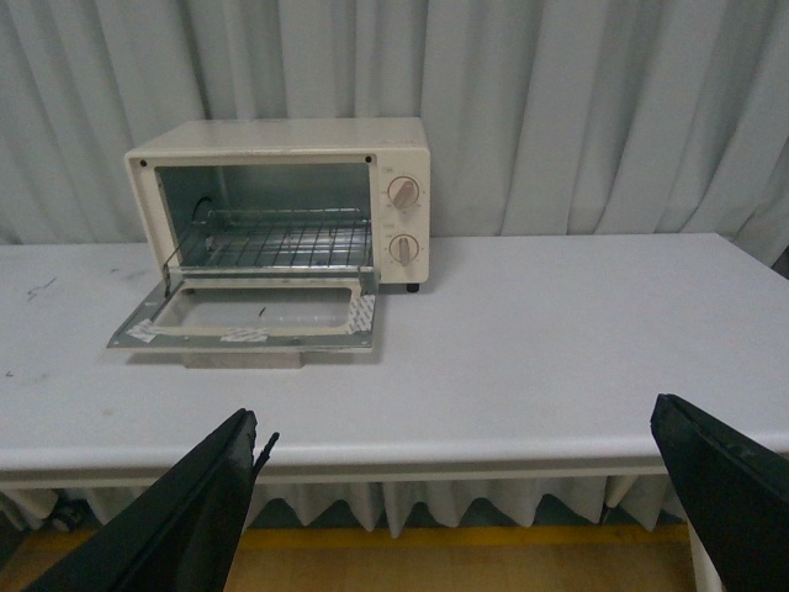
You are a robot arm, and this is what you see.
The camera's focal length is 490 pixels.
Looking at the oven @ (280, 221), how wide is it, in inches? About 13.8 inches across.
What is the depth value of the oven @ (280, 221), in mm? That's 773 millimeters.
